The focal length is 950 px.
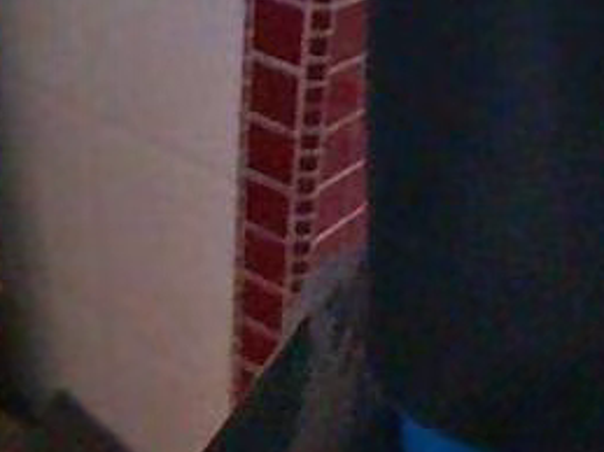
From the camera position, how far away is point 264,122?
2.379ft

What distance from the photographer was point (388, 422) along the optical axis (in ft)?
0.21

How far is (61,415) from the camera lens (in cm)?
109.8

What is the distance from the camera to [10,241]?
1055mm

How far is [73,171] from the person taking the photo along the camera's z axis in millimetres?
928

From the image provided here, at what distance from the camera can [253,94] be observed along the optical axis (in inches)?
28.38

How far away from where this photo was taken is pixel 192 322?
906mm

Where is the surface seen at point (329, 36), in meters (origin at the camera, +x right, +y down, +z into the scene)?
(0.022, -0.133, 0.672)

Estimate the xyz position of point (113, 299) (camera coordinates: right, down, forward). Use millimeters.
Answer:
(-180, 72, 975)

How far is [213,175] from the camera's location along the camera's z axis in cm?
80.0

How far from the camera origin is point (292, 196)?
2.419ft

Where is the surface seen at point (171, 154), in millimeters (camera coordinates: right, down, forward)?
(-105, -60, 823)
